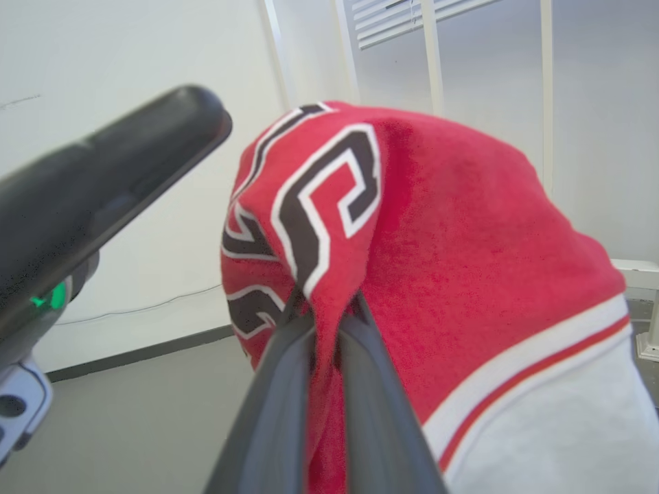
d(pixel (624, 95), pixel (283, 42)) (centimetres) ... 77.4
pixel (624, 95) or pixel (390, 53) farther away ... pixel (390, 53)
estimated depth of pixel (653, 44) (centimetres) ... 63.4
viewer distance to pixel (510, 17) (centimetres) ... 73.8
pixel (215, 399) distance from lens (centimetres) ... 87.4
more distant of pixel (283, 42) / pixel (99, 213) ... pixel (283, 42)
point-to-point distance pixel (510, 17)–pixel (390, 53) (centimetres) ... 27.9
